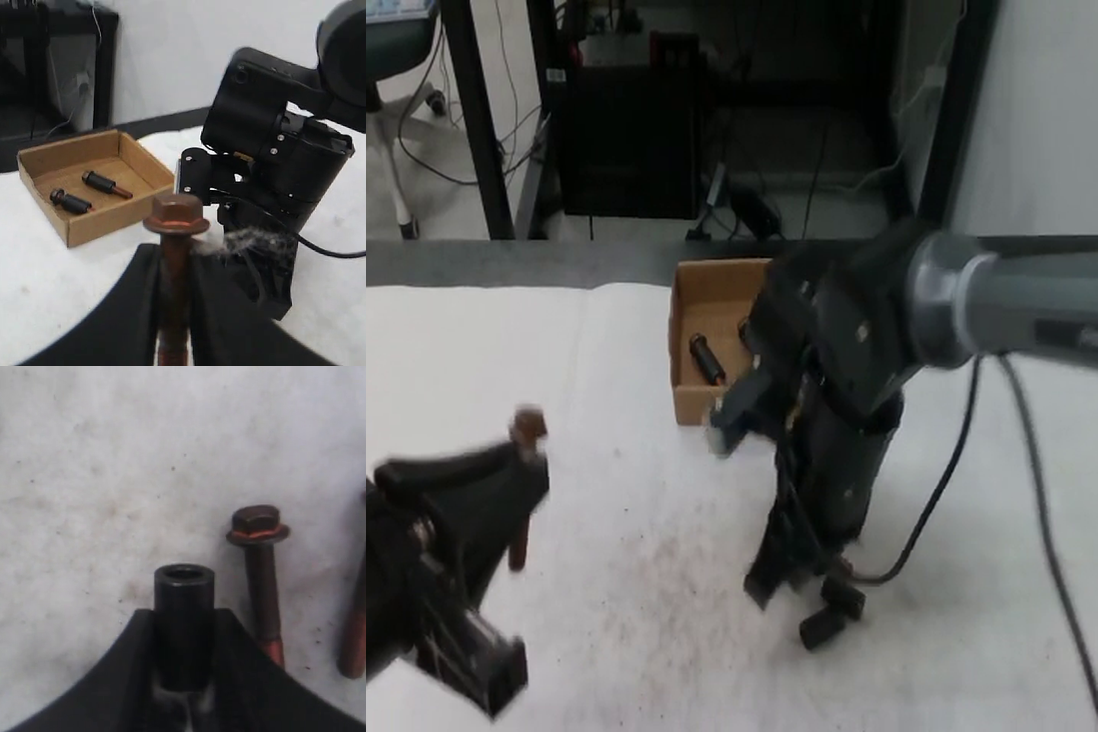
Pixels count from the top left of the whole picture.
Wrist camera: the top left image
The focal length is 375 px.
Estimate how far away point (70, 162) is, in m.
0.54
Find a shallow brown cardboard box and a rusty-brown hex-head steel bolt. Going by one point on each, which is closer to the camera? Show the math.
Shallow brown cardboard box: pixel (113, 219), depth ≈ 43.7 cm
Rusty-brown hex-head steel bolt: pixel (174, 221), depth ≈ 10.6 cm
Compare the depths: 10.6 < 43.7
Answer: rusty-brown hex-head steel bolt
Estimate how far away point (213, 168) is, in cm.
30.4
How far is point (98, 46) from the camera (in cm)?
142.2
